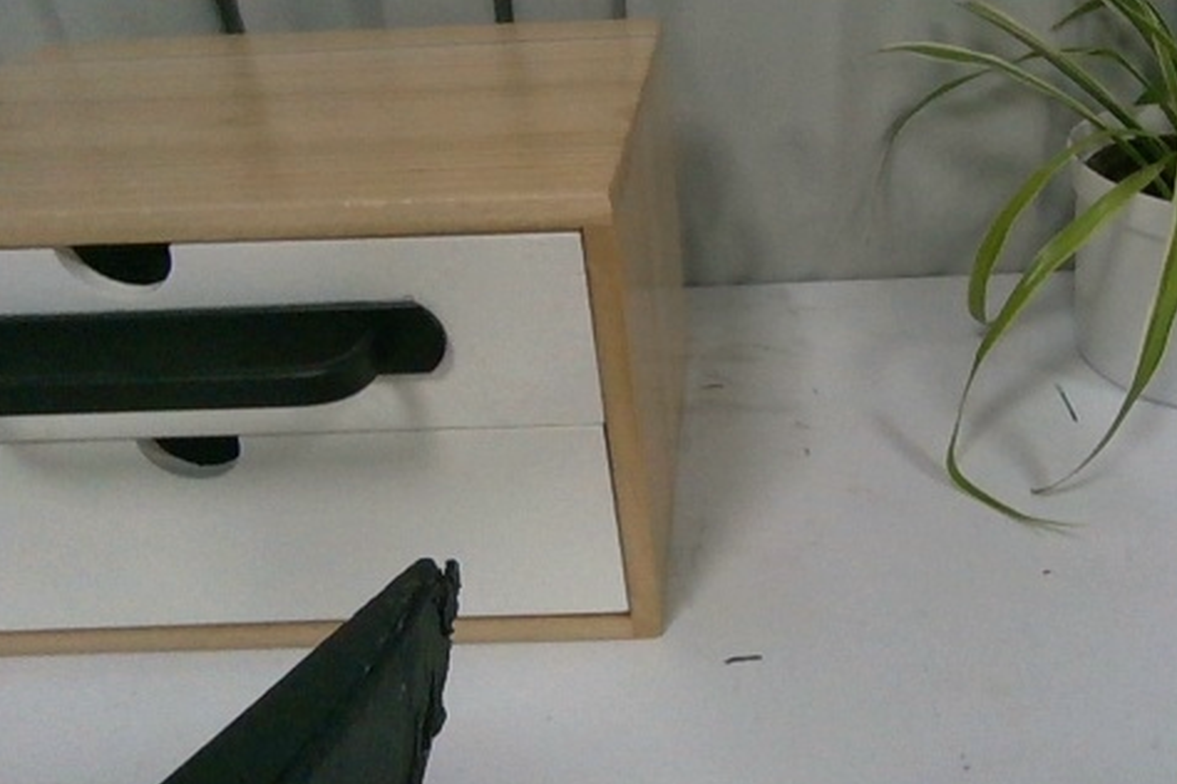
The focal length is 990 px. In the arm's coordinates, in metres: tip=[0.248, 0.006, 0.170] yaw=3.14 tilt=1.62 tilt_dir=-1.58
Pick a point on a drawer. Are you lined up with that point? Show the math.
Drawer: at (73, 534)
Spot straight below the gripper: below the image
Error right in the image ≈ -0.293 m
Error up in the image ≈ 0.253 m
Image right, in the arm's axes = (cos(yaw), sin(yaw)) = (cos(3.14), sin(3.14)) = (-1.000, 0.002)
Image up, in the arm's axes = (-sin(yaw), cos(yaw)) = (-0.002, -1.000)
Move = error right × image right + error up × image up = -0.293 × (-1.000, 0.002) + 0.253 × (-0.002, -1.000) = (0.292, -0.254) m
Goal = tip + move = (0.248, 0.006) + (0.292, -0.254) = (0.540, -0.248) m
Distance to move = √(0.292² + (-0.254)²) = 0.387 m
Lined up (within 0.02 m)? 0.387 ≥ 0.02, so no
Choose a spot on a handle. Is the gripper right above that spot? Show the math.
Handle: at (271, 356)
Spot straight below the gripper: below the image
Error right in the image ≈ -0.171 m
Error up in the image ≈ 0.224 m
Image right, in the arm's axes = (cos(yaw), sin(yaw)) = (cos(3.14), sin(3.14)) = (-1.000, 0.002)
Image up, in the arm's axes = (-sin(yaw), cos(yaw)) = (-0.002, -1.000)
Move = error right × image right + error up × image up = -0.171 × (-1.000, 0.002) + 0.224 × (-0.002, -1.000) = (0.171, -0.224) m
Goal = tip + move = (0.248, 0.006) + (0.171, -0.224) = (0.419, -0.218) m
Distance to move = √(0.171² + (-0.224)²) = 0.282 m
Lined up (within 0.02 m)? 0.282 ≥ 0.02, so no
